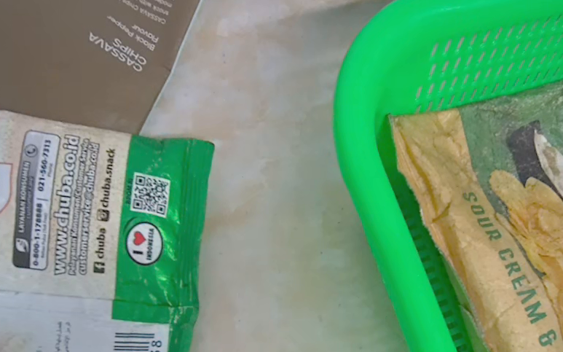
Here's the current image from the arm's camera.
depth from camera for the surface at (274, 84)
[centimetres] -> 30.9 centimetres
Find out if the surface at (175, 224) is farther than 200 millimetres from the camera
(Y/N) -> Y
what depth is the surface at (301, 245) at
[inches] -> 10.7 inches
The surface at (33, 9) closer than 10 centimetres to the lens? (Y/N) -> N
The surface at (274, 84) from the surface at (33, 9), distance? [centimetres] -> 12.8 centimetres
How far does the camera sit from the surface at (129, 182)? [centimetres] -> 24.6 centimetres
